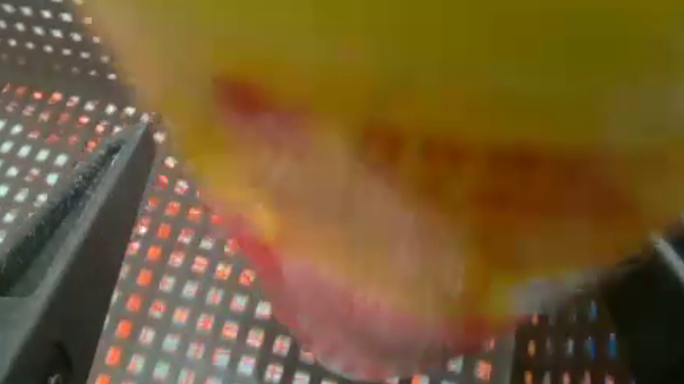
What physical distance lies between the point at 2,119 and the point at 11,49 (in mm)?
37

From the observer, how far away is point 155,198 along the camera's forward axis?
0.23 m

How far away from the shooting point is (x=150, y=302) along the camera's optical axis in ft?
0.70

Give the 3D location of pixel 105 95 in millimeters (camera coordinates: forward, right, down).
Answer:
(259, -123, -50)

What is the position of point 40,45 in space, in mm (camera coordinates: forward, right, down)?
(243, -148, -72)

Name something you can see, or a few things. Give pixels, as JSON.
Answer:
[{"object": "red chip can", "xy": [408, 122]}]

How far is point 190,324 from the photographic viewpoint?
21.0cm

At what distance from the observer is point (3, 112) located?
26.1cm

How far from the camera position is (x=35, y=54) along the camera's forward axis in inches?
9.81

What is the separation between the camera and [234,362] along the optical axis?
0.20 metres

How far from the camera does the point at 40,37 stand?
0.782ft

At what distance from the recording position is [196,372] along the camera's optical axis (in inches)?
7.97
